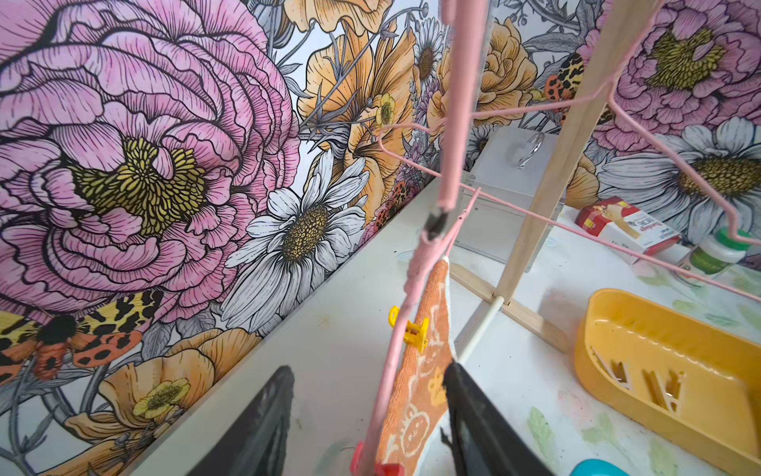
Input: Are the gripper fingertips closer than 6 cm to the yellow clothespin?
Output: No
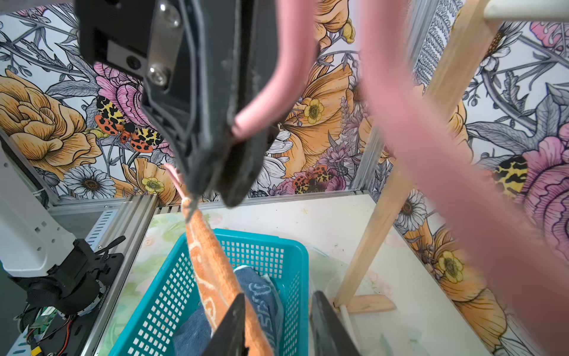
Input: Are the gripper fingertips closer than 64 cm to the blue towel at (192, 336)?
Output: Yes
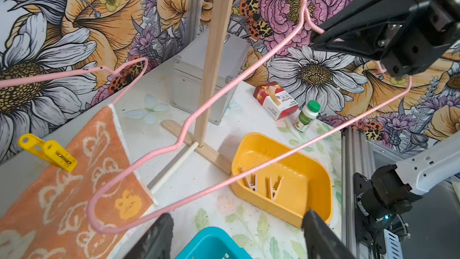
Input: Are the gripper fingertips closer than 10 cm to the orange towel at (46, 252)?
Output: No
